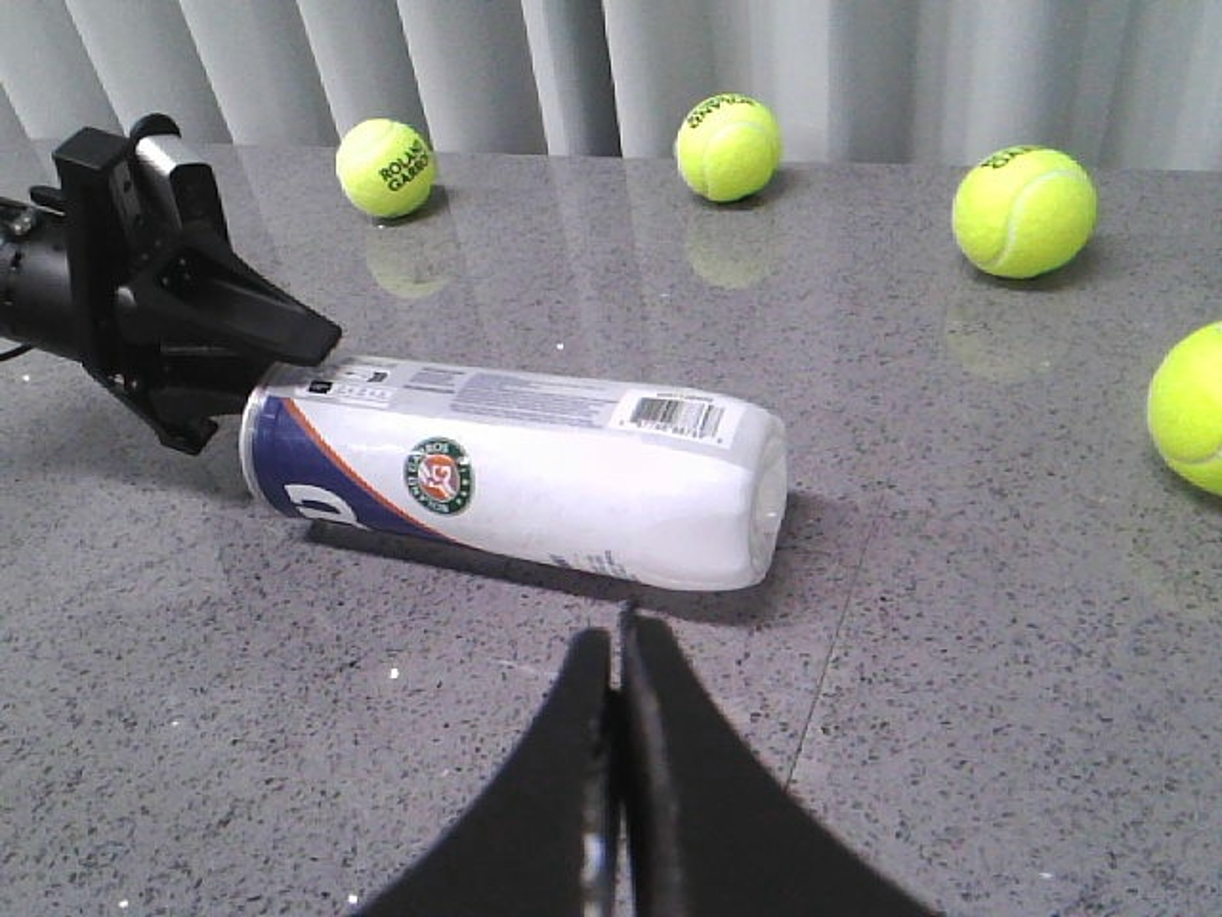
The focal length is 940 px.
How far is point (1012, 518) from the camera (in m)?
0.360
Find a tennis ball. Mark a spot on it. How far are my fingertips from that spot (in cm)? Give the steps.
Where the fingertips would meet: pixel (628, 694), depth ≈ 11.7 cm
Tennis ball: pixel (1024, 205), depth ≈ 45.8 cm
Forward = object depth - fingertip depth = 45.8 - 11.7 = 34.1 cm
Right of the fingertips ≈ 20.0 cm
Down from the fingertips ≈ -14.4 cm
Total distance = sqrt(forward^2 + right^2 + down^2) = sqrt(34.1^2 + 20.0^2 + (-14.4)^2) = 42.1 cm
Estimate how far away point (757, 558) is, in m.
0.320
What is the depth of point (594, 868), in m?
0.068
